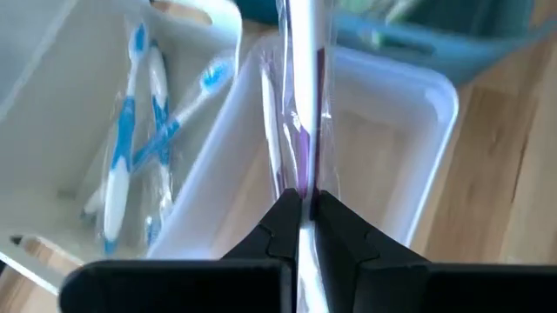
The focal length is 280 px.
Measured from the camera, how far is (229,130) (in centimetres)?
18.2

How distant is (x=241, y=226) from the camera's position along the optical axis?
0.22 meters

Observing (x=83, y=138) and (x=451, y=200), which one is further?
(x=83, y=138)

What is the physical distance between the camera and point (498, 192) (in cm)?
19.2

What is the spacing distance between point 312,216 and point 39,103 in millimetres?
224

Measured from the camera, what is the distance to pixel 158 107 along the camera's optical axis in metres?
0.23

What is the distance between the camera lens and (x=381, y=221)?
200 millimetres

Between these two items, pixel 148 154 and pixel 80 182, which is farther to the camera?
pixel 80 182

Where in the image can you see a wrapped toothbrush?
(299, 103)

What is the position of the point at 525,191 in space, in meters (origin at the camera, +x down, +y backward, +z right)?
(0.022, -0.189, 0.166)

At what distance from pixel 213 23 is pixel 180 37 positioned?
0.05 meters

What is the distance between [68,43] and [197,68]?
0.304ft

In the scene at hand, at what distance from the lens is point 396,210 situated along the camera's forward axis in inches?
7.89

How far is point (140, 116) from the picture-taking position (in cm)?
22.2

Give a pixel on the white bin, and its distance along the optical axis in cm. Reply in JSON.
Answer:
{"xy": [435, 96], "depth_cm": 16.3}

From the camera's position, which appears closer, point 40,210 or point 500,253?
point 500,253

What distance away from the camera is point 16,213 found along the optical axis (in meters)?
0.19

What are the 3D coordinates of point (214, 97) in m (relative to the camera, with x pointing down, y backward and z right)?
(-0.045, -0.206, -0.048)

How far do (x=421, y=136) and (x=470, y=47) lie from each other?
7.7 cm
